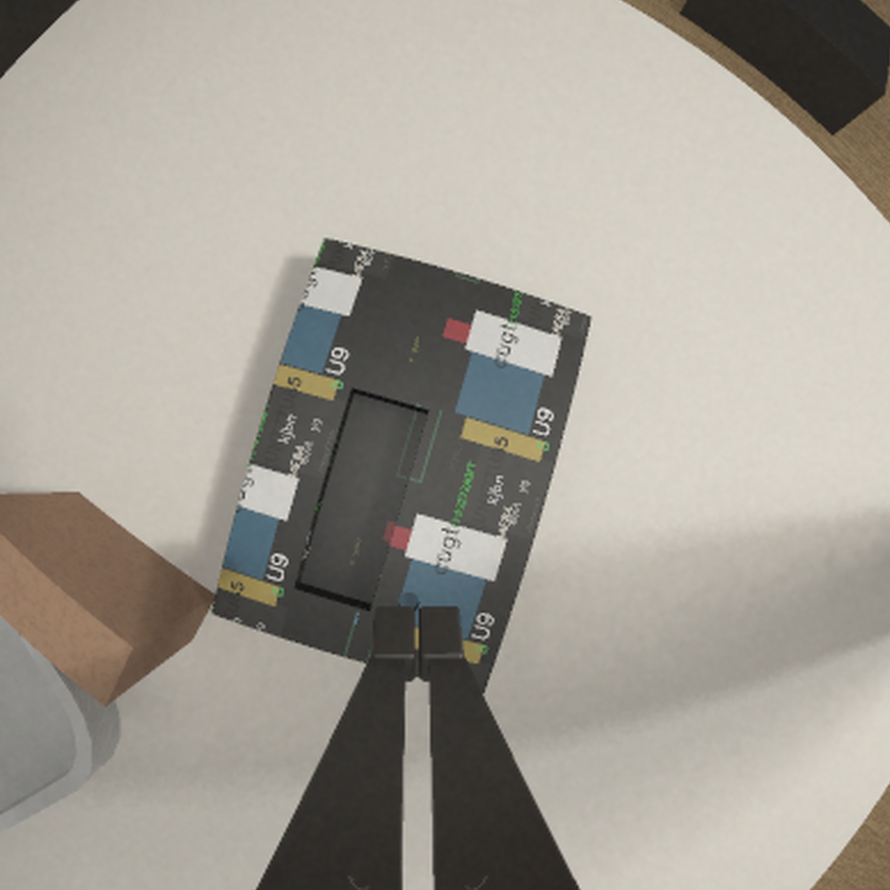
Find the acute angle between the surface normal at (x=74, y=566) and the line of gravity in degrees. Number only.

90

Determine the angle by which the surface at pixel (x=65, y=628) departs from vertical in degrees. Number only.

90

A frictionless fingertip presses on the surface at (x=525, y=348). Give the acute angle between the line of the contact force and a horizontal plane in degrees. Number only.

90

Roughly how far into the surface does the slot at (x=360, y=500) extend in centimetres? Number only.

1.2

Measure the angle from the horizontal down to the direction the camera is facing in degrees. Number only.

84

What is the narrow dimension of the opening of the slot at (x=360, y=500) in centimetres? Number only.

2.9

